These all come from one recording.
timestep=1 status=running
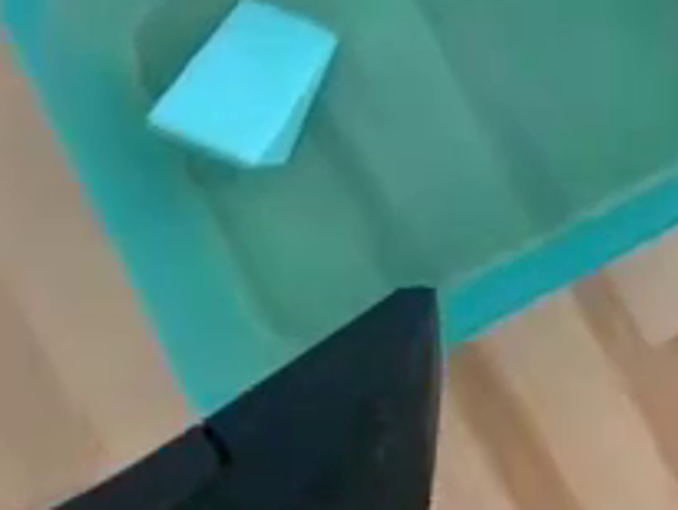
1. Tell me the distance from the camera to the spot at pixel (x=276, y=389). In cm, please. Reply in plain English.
Depth: 8.5 centimetres.
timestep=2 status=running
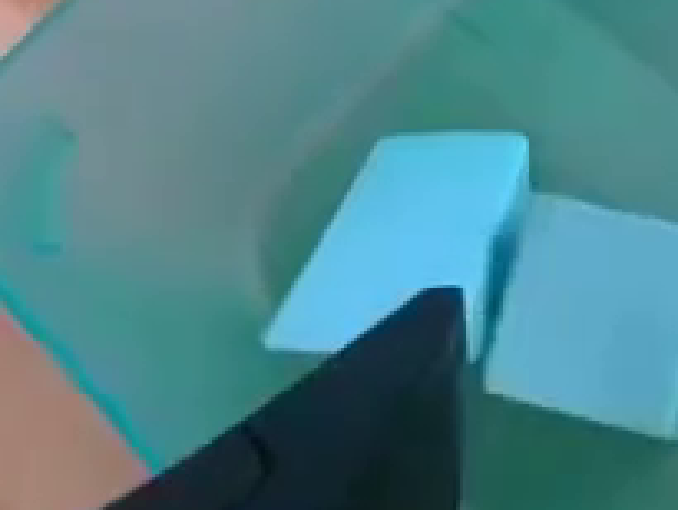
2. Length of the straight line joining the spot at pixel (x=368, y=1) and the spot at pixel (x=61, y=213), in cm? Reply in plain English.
Around 7.3 centimetres.
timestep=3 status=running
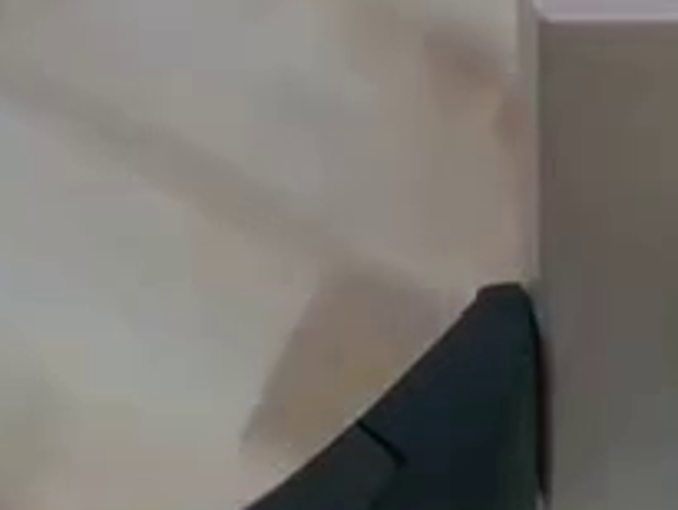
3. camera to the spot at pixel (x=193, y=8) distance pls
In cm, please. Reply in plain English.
The spot at pixel (x=193, y=8) sits about 21.7 centimetres away.
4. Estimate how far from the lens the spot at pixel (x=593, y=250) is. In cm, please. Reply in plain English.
Depth: 9.2 centimetres.
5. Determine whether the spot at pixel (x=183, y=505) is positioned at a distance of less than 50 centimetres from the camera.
yes
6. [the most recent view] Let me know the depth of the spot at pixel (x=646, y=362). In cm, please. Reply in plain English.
The depth is 9.5 centimetres.
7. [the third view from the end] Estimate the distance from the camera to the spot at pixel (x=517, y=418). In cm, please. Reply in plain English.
Looks like 31.7 centimetres.
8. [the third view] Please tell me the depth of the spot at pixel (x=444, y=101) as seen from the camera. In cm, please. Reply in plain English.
I'd say 21.1 centimetres.
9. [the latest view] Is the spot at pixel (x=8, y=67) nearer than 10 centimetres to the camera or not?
no
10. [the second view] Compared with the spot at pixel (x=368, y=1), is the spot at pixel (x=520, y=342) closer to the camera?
yes
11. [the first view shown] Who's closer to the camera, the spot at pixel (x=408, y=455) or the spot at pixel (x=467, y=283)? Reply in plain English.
The spot at pixel (x=408, y=455) is nearer.
